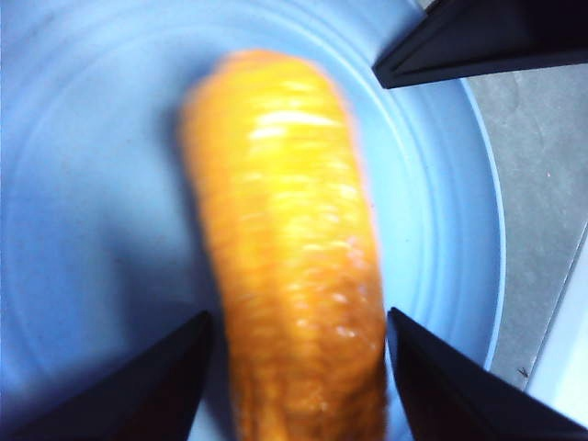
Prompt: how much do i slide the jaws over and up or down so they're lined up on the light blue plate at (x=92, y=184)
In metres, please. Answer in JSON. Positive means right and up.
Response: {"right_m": -0.068, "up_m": 0.035}

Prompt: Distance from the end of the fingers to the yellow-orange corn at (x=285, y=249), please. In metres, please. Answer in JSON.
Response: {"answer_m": 0.027}

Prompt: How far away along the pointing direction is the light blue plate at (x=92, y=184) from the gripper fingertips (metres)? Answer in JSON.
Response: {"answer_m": 0.025}

